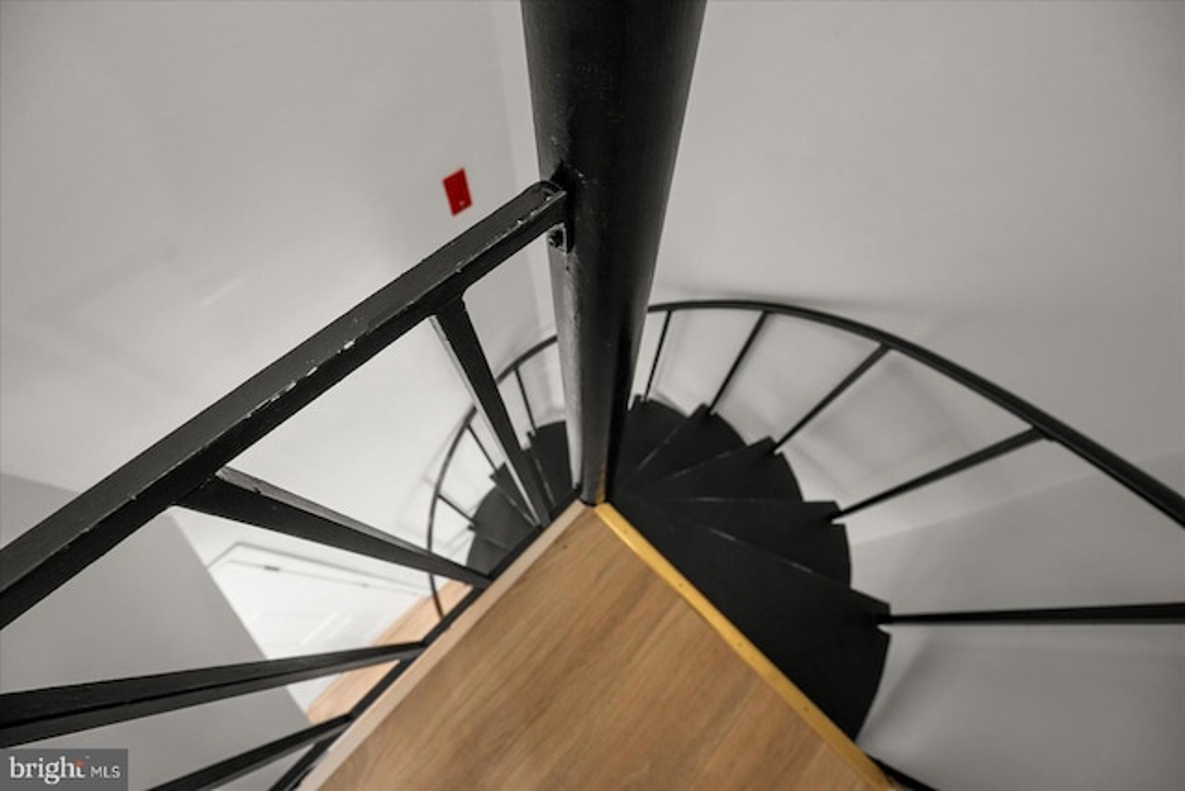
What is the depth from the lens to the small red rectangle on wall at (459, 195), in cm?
174.9
